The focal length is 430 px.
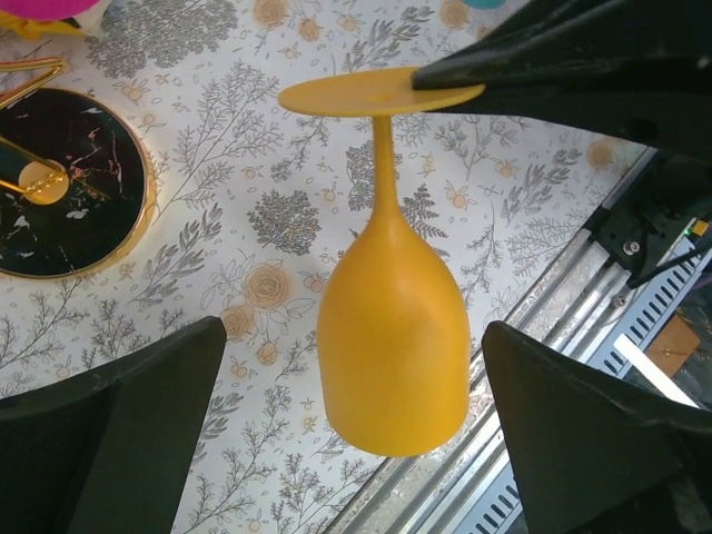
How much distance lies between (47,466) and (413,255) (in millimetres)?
143

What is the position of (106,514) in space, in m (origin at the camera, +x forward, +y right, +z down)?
(0.082, -0.049, 0.047)

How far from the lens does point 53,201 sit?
33.3 cm

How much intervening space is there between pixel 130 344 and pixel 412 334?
0.901ft

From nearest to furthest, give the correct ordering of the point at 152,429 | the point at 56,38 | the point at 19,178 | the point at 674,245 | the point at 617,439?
1. the point at 617,439
2. the point at 152,429
3. the point at 19,178
4. the point at 56,38
5. the point at 674,245

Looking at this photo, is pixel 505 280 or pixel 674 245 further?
pixel 674 245

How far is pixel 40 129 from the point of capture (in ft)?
1.097

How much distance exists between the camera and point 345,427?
0.217 meters

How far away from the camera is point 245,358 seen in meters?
0.369

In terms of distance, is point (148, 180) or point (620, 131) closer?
point (620, 131)

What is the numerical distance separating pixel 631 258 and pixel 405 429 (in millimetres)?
345

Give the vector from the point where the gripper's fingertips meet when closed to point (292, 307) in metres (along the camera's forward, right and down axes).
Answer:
(0.228, -0.054, 0.012)

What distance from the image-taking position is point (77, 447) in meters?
0.073

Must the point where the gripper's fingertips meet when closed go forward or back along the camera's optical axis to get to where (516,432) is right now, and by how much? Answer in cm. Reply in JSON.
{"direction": "back", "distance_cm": 3.1}

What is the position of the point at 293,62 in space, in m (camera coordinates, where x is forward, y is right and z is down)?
(0.390, -0.059, -0.191)

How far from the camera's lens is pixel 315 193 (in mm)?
387

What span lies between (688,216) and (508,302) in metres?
0.203

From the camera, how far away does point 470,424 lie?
397 millimetres

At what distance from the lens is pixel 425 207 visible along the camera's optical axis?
0.402 metres

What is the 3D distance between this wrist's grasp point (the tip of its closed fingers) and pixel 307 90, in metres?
0.089

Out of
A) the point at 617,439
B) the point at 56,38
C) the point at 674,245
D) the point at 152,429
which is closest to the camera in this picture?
the point at 617,439

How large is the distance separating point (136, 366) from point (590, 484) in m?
0.097

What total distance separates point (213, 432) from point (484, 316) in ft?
0.858

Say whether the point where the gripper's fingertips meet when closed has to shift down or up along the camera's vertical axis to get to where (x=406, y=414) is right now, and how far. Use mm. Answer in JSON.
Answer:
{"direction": "down", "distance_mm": 46}

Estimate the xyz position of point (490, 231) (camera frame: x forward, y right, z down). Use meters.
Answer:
(0.411, 0.125, -0.039)

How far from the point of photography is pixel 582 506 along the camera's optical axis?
0.084m

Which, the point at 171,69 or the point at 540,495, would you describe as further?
the point at 171,69
